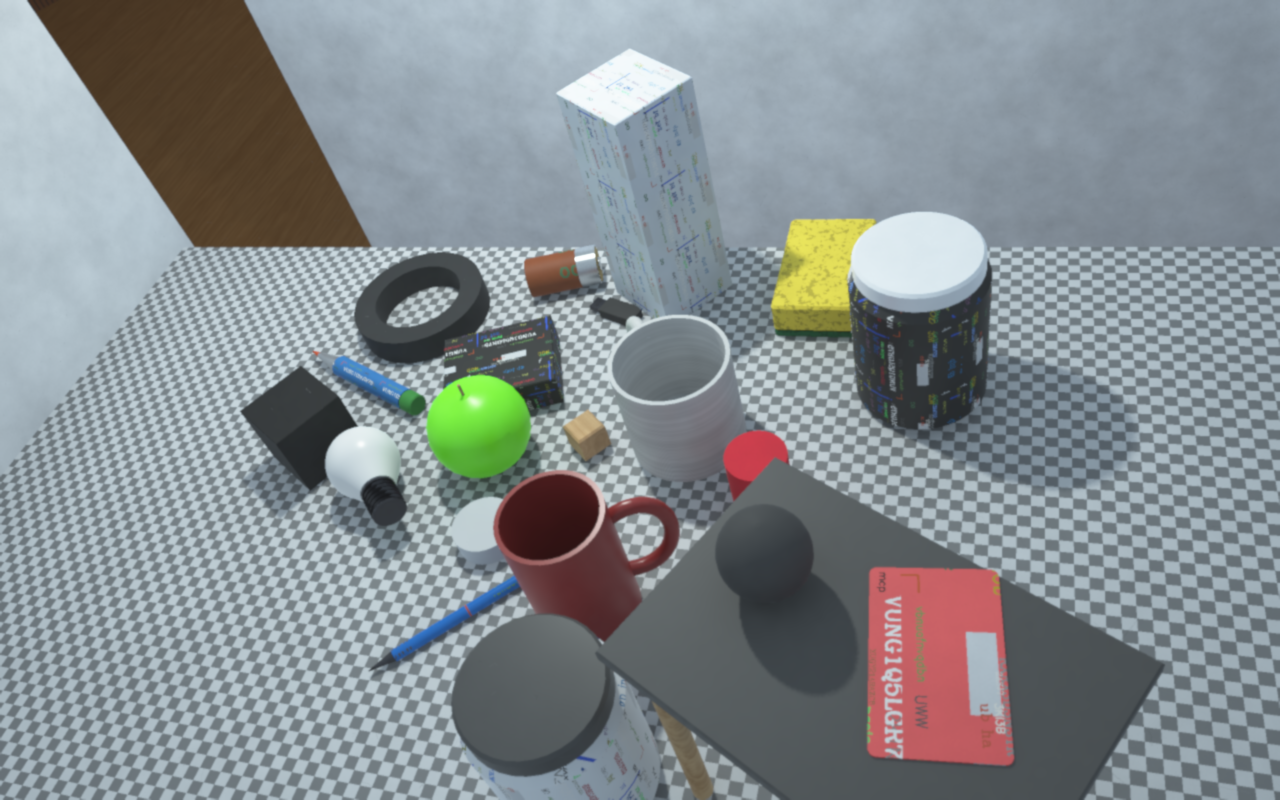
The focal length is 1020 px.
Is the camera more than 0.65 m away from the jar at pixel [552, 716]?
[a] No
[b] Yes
a
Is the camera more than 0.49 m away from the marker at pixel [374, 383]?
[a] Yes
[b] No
a
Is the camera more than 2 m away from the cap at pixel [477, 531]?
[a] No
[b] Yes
a
